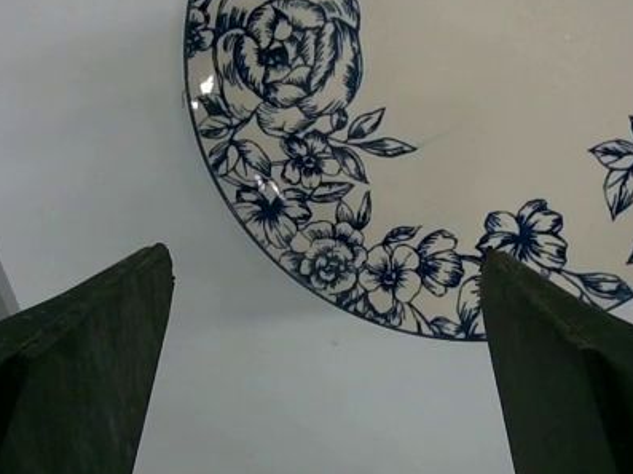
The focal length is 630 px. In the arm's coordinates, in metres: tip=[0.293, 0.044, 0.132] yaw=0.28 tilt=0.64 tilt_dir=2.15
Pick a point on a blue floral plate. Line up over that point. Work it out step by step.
Blue floral plate: pixel (487, 24)
Spot straight below the gripper: (398, 156)
Gap right in the picture ~ 0.033 m
Gap up in the picture ~ 0.055 m
Picture right, in the arm's axes = (cos(yaw), sin(yaw)) = (cos(0.28), sin(0.28)) = (0.961, 0.276)
Picture up, in the arm's axes = (-sin(yaw), cos(yaw)) = (-0.276, 0.961)
Move = gap right * picture right + gap up * picture up = 0.033 * (0.961, 0.276) + 0.055 * (-0.276, 0.961) = (0.017, 0.062) m
New position = tip + move = (0.293, 0.044) + (0.017, 0.062) = (0.310, 0.106) m
Length of the move = sqrt(0.017**2 + 0.062**2) = 0.064 m
Lined up before moving (within 0.02 m)? 0.064 >= 0.02, so no
